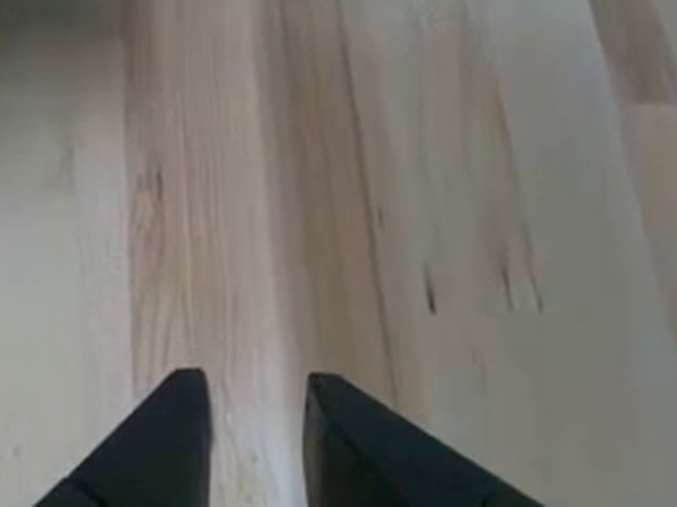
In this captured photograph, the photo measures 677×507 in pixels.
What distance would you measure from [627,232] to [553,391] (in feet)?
0.213

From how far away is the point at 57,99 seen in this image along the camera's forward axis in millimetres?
256

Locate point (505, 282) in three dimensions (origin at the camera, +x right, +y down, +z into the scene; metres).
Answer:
(0.051, 0.009, 0.284)

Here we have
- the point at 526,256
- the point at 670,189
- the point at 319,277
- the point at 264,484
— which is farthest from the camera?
the point at 670,189

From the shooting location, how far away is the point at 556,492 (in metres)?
0.264

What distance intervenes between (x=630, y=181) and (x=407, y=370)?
0.362ft

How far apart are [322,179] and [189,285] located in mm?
57

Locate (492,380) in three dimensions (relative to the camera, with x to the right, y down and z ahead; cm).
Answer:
(4.4, 3.8, 27.0)

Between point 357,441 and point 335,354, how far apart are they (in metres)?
0.174

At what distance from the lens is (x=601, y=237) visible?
0.302 metres

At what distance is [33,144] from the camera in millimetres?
248

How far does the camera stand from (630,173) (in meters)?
0.316

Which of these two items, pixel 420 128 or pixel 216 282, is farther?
pixel 420 128

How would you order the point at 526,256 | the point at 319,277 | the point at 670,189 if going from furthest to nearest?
the point at 670,189
the point at 526,256
the point at 319,277

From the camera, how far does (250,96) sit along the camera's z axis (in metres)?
0.278

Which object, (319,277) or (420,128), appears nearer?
(319,277)

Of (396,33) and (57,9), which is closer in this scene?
(57,9)

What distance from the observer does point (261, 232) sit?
26.3cm

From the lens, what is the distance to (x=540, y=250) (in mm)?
293

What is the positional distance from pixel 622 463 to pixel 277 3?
0.596 ft

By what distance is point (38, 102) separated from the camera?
0.830 ft

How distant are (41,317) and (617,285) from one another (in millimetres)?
183

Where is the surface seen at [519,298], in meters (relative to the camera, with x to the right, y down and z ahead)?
(0.054, 0.014, 0.284)
